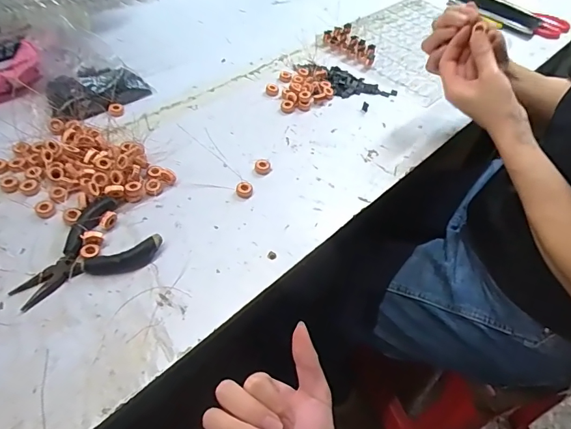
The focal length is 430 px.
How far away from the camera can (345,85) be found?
665 mm

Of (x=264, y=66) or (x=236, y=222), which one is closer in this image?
(x=236, y=222)

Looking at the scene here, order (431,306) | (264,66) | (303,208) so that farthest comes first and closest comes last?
(264,66), (431,306), (303,208)

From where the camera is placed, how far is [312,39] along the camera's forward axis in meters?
0.784

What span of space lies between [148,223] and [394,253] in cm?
41.6

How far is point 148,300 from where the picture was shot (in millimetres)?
388

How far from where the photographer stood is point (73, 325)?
1.194ft

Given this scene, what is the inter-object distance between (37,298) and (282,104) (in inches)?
15.51

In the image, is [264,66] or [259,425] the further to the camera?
[264,66]

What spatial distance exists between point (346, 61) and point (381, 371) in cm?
72.9

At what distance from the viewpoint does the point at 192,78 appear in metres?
0.648

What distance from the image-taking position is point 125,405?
333mm

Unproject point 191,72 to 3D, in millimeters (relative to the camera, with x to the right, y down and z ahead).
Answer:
(-145, -218, 656)

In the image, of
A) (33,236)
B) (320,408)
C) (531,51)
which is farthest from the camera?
(531,51)

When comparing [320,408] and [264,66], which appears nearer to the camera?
[320,408]

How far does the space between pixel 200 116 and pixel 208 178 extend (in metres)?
0.119

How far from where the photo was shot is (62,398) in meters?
0.329

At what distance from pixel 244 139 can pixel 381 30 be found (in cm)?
42.5

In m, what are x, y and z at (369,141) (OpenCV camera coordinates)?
(0.115, -0.099, 0.587)

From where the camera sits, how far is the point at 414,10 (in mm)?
888

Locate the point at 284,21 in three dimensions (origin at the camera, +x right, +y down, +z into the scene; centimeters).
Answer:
(-0.1, -37.1, 82.3)

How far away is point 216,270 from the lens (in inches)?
16.52

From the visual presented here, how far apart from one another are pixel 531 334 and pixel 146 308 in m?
0.495
